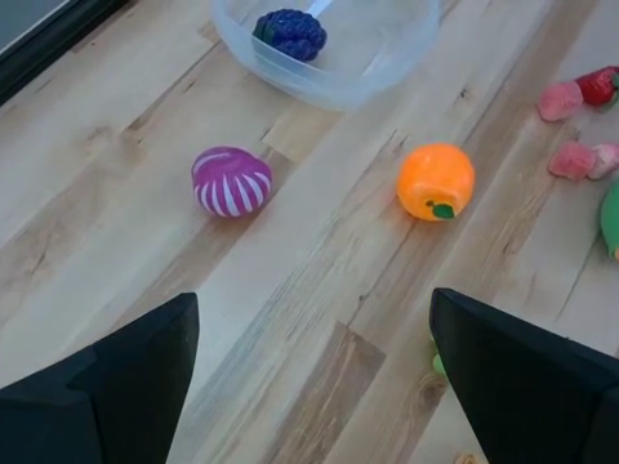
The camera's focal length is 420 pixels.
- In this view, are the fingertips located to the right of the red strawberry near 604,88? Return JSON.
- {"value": false}
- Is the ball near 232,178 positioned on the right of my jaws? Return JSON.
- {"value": false}
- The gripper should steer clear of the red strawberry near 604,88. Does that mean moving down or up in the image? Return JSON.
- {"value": "down"}
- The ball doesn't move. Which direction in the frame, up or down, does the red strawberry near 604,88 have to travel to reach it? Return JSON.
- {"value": "down"}
